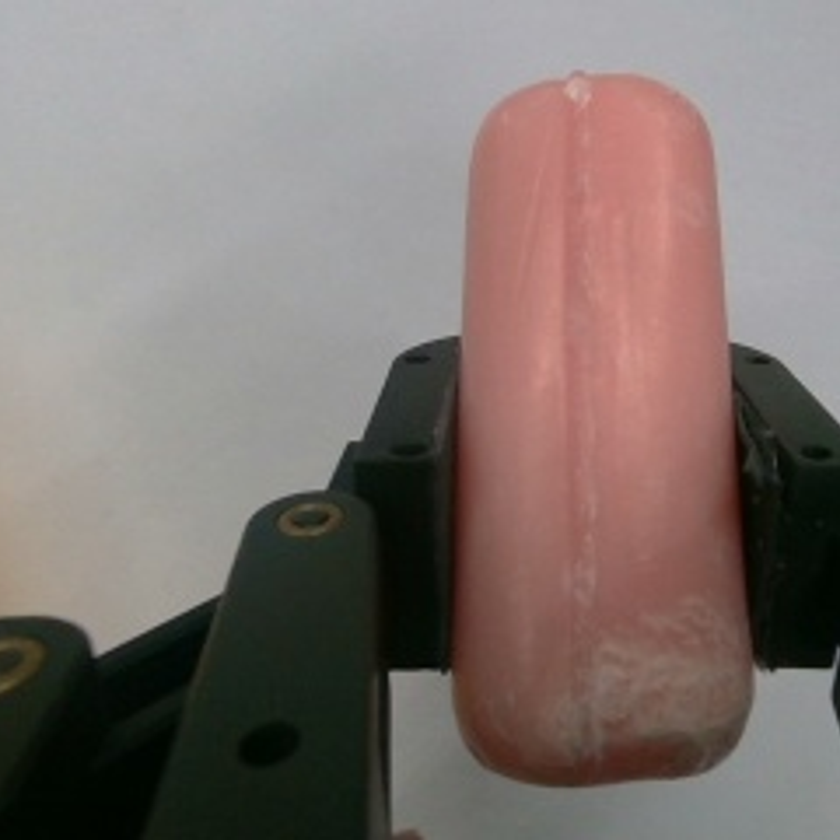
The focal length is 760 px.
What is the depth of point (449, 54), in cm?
21.9
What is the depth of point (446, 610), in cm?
8.5
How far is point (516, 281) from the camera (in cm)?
8.8
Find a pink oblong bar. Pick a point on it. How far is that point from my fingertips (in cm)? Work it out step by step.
Where the fingertips would meet: at (565, 387), depth ≈ 10.8 cm
Pink oblong bar: at (600, 617), depth ≈ 7.8 cm
Ahead = object depth − fingertip depth = 7.8 − 10.8 = -3.0 cm
Right of the fingertips ≈ 0.2 cm
Down from the fingertips ≈ 2.5 cm
Distance = √(ahead² + right² + down²) = √((-3.0)² + 0.2² + 2.5²) = 3.9 cm
